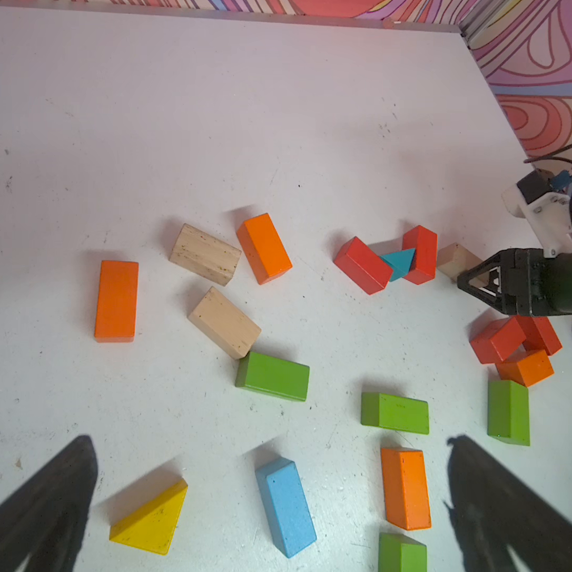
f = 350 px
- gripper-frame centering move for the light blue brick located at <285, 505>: right: 0.6 inches; down: 8.2 inches
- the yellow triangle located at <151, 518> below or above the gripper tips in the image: below
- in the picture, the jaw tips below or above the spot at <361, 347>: below
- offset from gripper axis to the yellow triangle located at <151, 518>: left: 3.2 inches; down: 7.1 inches
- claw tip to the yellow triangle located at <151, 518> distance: 8.4 inches
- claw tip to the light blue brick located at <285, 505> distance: 9.2 inches
